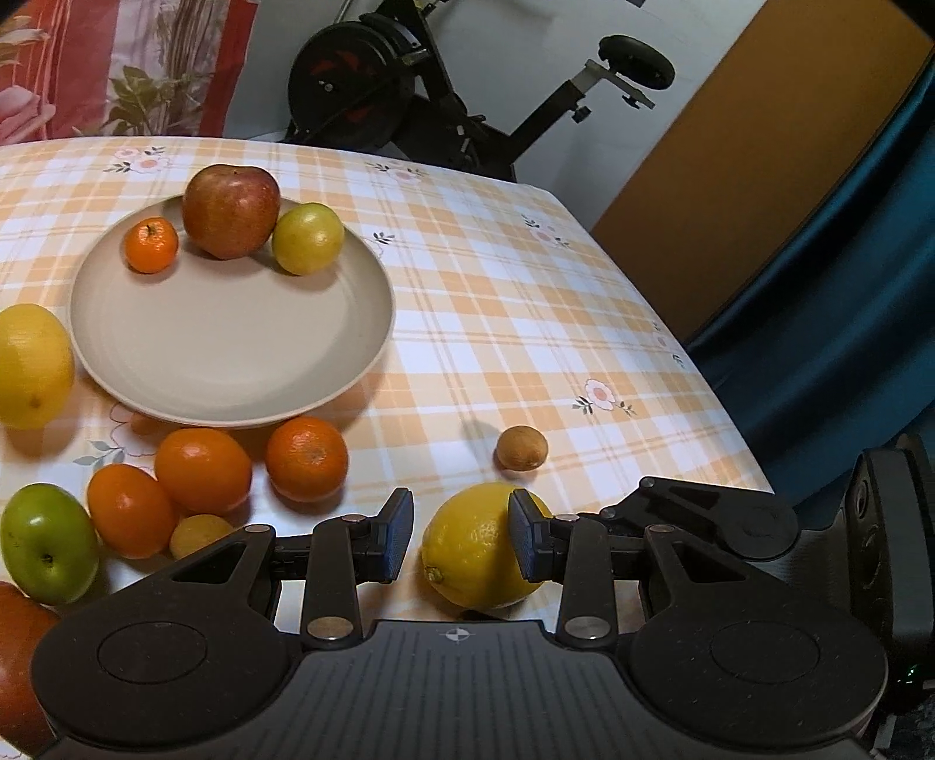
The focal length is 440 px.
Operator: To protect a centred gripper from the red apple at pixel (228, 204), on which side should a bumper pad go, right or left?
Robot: left
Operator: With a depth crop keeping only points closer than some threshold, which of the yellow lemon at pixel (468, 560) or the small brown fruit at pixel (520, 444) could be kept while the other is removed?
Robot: the yellow lemon
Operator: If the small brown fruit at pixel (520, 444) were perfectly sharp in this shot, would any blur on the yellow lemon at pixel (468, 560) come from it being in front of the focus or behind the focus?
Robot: in front of the focus
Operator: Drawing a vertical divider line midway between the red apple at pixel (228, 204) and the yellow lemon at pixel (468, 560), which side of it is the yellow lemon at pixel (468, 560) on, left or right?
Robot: right
